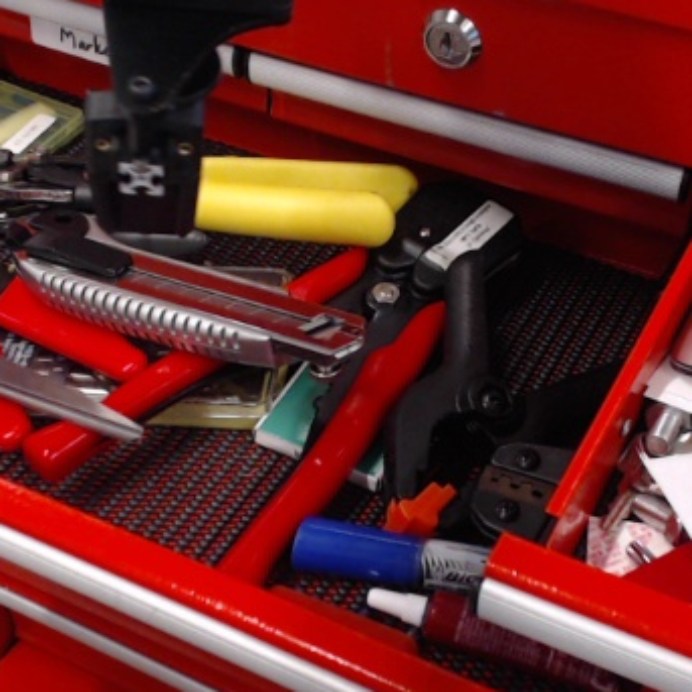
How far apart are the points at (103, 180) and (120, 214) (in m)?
0.021
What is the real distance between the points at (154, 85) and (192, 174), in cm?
3.1
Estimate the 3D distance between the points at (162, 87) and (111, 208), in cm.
4.9
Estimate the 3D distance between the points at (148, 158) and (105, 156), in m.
0.015
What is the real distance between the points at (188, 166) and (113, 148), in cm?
1.8
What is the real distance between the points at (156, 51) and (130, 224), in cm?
6.1
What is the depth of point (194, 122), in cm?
29.4
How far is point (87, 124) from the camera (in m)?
0.290
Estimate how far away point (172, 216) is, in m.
0.331
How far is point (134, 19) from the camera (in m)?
0.290
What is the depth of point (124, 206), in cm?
32.7
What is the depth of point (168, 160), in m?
0.301
